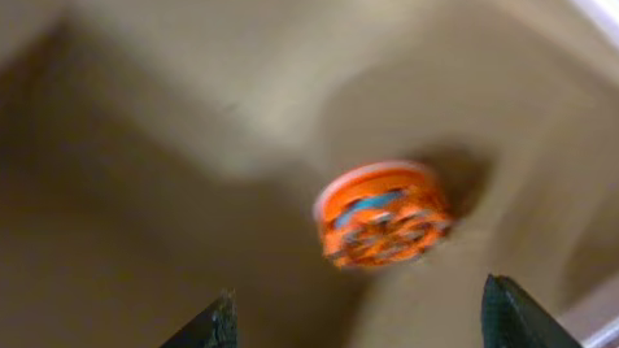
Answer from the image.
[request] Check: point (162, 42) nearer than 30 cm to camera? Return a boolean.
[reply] true
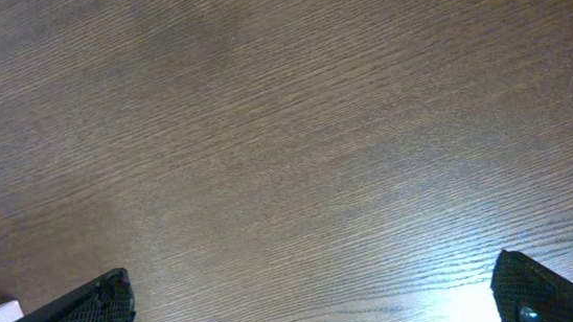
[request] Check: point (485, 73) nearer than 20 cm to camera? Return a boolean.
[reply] false
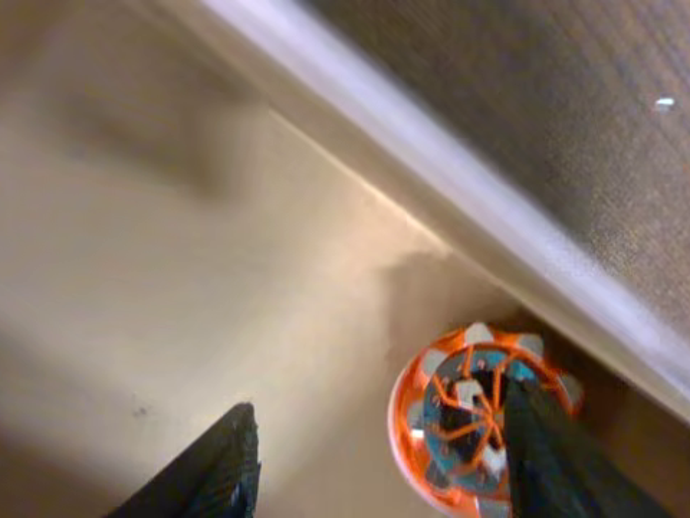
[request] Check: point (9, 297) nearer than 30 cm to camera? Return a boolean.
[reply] true
